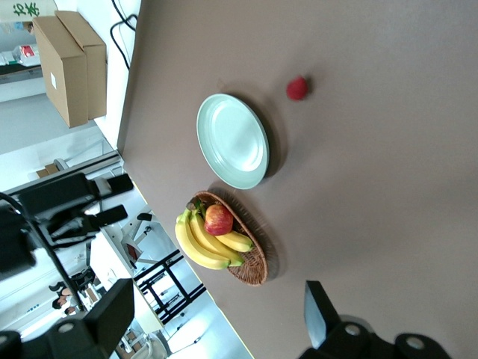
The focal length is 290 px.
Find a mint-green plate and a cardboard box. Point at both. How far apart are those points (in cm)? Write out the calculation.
Mint-green plate: at (231, 134), depth ≈ 59.2 cm
Cardboard box: at (72, 48), depth ≈ 78.5 cm
Offset across the image ≈ 51.9 cm
Depth offset = 78.5 - 59.2 = 19.3 cm
Total distance = √(offset across the image² + depth offset²) = √(51.9² + 19.3²) = 55.4 cm
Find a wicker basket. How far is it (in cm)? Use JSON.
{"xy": [252, 272], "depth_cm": 73.4}
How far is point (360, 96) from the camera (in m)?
0.383
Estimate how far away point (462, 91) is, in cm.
30.5
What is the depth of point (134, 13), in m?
0.659
